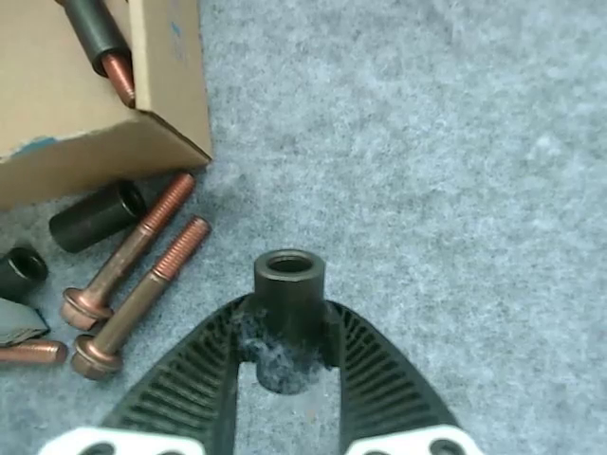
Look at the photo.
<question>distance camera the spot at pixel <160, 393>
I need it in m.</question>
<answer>0.085 meters.</answer>
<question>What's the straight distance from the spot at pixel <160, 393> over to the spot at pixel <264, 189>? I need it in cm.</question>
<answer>roughly 10.5 centimeters</answer>
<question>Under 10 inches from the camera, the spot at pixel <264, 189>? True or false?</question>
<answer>true</answer>
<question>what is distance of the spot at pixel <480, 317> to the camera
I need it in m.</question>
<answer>The depth is 0.153 meters.</answer>
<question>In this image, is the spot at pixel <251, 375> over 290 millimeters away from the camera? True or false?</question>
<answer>false</answer>
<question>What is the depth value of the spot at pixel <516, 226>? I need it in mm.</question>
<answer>Around 155 millimeters.</answer>
